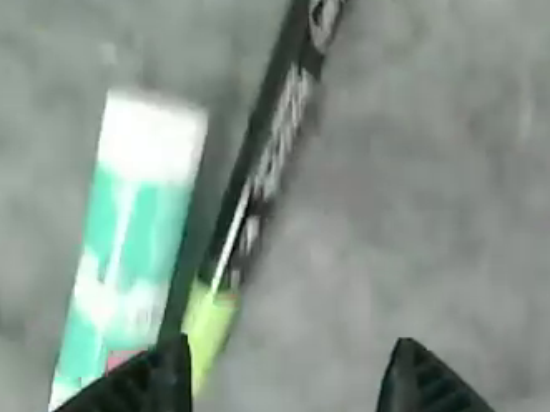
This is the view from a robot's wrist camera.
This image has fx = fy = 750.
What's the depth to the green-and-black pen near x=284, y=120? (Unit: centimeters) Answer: Approx. 15.6 cm.
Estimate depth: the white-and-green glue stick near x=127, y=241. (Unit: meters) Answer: Approx. 0.147 m.
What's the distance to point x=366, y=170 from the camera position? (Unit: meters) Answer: Approx. 0.163 m.
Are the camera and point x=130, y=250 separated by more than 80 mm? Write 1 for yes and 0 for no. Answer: 1
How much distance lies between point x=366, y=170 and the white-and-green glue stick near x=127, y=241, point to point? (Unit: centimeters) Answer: Approx. 5.4 cm.
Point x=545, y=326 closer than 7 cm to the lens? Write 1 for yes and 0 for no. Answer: 0
